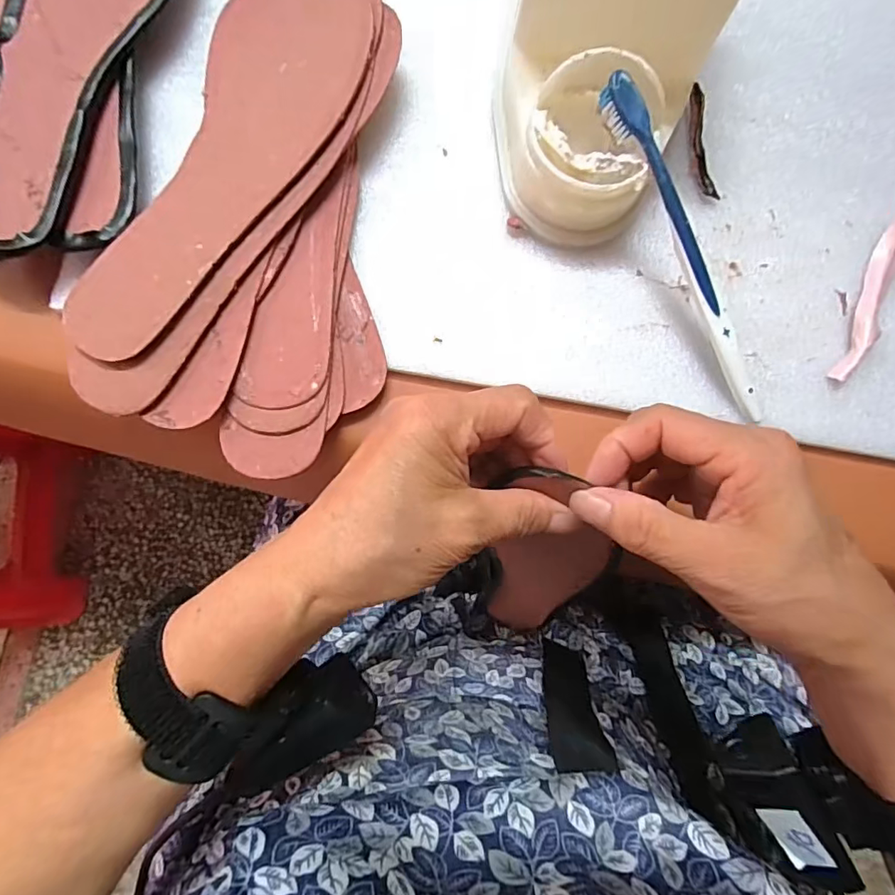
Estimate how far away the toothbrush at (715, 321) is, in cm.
27.2
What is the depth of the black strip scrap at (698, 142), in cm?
30.8
